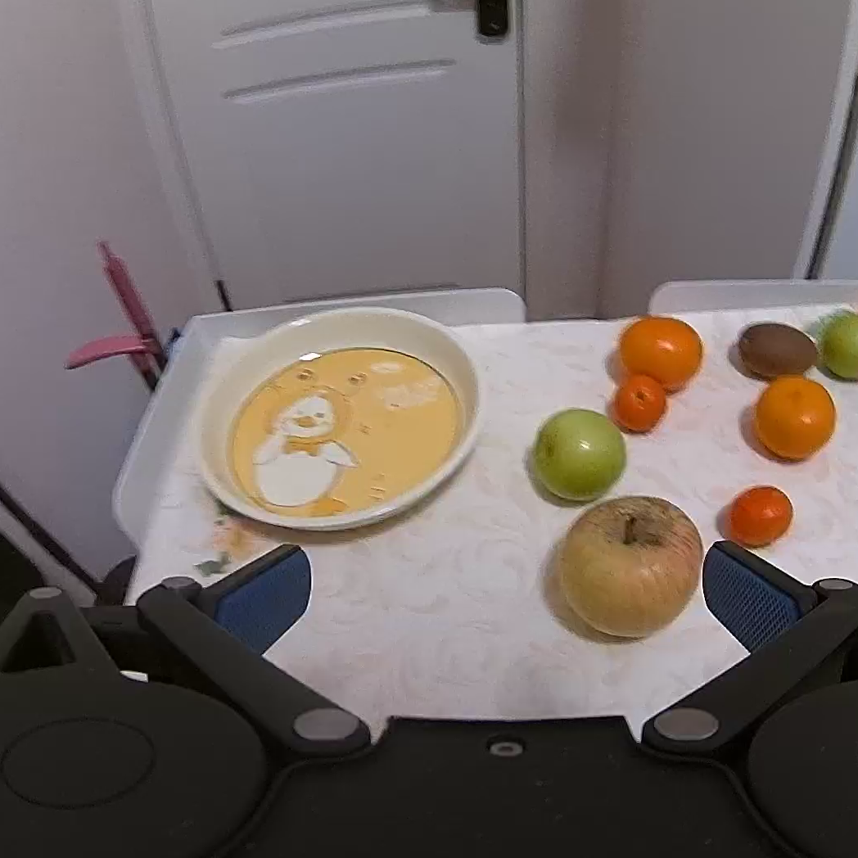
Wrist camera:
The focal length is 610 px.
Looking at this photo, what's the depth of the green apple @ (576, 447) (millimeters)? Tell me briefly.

Estimated at 344 millimetres.

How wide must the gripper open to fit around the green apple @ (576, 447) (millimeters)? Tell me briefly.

54 millimetres or so.

